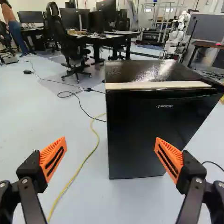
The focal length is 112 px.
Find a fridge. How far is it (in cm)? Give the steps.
Location: (148, 133)
Opposite edges: (106, 120), (207, 116)
Size in pixels = sqrt((207 - 106)^2 + (120 - 116)^2) = 101 px
Actual size ≈ 45.2 cm
Distance from the camera = focal length * actual size / size in pixels = 112 * 45.2 / 101 = 50.1 cm
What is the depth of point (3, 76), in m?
2.681
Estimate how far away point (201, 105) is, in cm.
44.8
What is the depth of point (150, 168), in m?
0.799
